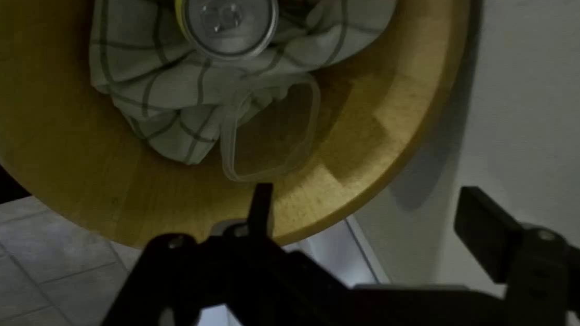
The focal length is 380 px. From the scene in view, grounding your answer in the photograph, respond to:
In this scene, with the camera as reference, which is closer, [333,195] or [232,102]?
[232,102]

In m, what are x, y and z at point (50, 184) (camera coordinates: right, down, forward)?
(-0.154, 0.013, 0.245)

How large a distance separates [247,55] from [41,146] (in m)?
0.143

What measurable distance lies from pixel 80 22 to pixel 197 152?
126 millimetres

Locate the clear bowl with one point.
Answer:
(273, 134)

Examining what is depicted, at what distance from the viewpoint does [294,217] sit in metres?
0.337

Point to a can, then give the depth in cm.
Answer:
(231, 14), 23.3 cm

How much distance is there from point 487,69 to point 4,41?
1.008 feet

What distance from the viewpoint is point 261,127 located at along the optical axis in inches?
13.77

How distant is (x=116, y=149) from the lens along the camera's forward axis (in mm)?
292

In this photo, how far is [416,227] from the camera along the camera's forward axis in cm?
45.9

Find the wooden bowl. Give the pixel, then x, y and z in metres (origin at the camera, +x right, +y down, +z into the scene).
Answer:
[86, 181], at (-0.143, 0.013, 0.267)

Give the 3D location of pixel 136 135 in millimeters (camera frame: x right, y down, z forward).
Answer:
(-125, -22, 311)

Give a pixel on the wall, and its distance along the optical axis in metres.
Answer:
(537, 77), 0.238 metres

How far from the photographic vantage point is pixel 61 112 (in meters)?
0.252

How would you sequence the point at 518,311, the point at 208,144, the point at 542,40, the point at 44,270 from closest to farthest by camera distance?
the point at 518,311
the point at 542,40
the point at 208,144
the point at 44,270

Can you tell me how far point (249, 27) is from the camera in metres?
0.240

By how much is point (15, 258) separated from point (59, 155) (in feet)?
4.949

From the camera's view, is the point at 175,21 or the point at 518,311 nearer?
the point at 518,311

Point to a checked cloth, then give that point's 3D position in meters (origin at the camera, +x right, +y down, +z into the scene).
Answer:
(159, 77), at (-0.094, -0.062, 0.273)

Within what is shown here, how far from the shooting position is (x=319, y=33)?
26.4cm

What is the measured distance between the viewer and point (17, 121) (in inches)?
8.89
